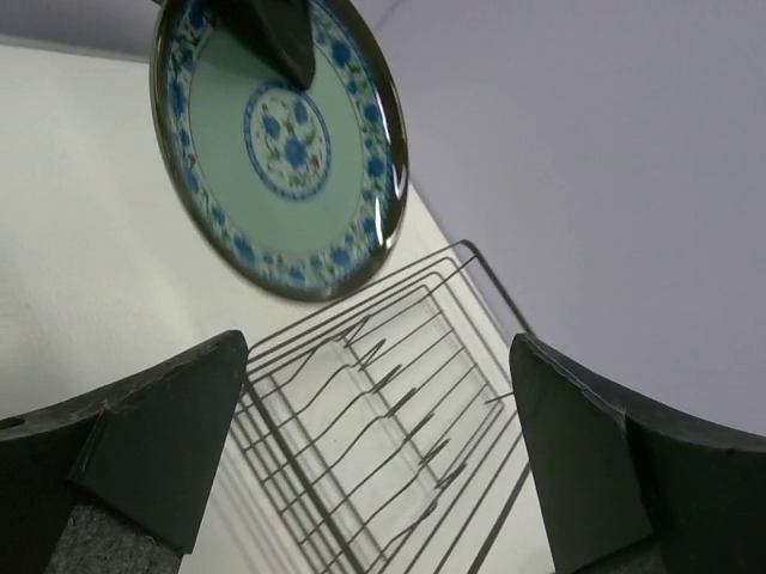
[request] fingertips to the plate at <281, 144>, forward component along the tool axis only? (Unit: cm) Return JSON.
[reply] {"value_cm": 10.8}
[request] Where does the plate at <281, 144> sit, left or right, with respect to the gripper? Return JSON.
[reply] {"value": "left"}
